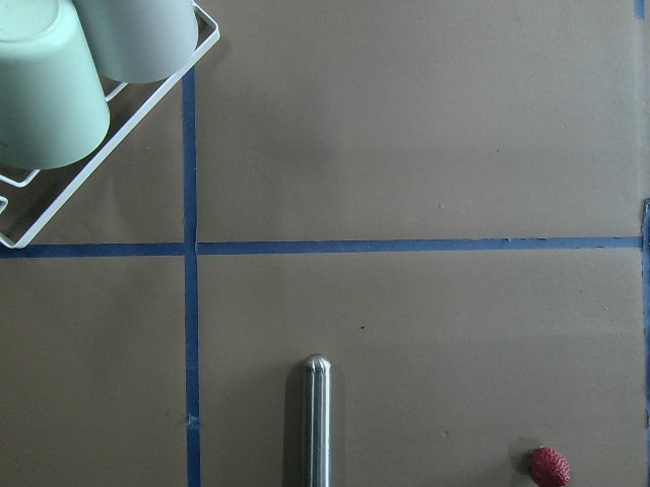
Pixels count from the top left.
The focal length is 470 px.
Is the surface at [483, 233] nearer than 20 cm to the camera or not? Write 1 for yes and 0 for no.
0
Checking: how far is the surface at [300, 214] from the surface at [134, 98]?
I get 15.5 cm.
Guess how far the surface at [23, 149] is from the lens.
It's about 25.4 cm away.
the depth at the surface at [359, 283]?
38.7 cm or so.
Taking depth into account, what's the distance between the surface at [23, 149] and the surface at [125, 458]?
I'd say 23.8 cm.
